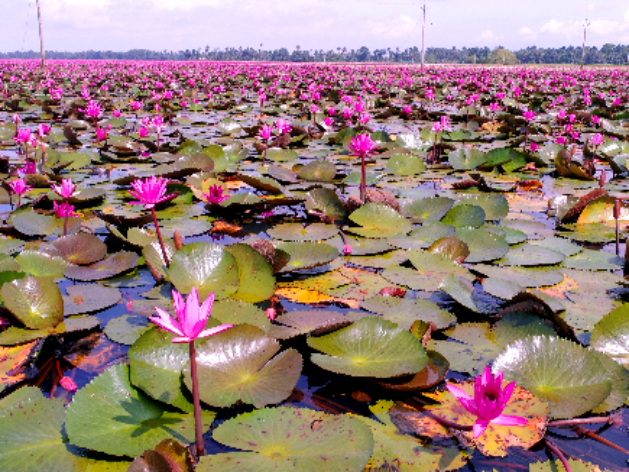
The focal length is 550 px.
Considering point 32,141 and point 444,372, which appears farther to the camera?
point 32,141

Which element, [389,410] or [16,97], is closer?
[389,410]

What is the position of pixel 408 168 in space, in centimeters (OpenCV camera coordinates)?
(83, -59, 480)

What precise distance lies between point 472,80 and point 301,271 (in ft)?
59.2

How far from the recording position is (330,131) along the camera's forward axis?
284 inches

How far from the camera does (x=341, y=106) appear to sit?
9.30m

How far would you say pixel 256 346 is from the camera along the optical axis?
1663 mm

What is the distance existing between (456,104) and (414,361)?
10826mm

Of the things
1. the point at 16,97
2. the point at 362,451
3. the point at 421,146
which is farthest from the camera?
the point at 16,97

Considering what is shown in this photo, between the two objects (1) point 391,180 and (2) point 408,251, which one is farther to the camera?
(1) point 391,180

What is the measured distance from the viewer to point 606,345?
66.6 inches

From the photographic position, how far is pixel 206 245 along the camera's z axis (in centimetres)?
218

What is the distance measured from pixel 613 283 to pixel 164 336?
6.18 feet

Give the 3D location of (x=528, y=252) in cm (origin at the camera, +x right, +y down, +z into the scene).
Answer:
(107, 8, 267)

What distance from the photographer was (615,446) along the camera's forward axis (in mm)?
1364

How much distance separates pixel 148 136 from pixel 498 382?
222 inches

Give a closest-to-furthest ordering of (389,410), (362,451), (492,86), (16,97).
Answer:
(362,451), (389,410), (16,97), (492,86)

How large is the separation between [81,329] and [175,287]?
0.34 metres

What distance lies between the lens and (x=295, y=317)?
194 cm

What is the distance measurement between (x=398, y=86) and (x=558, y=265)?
1449 centimetres

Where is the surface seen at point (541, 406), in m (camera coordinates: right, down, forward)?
(0.60, 0.45, 1.43)

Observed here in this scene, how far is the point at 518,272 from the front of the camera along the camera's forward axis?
2460 millimetres

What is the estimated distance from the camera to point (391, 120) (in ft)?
30.6
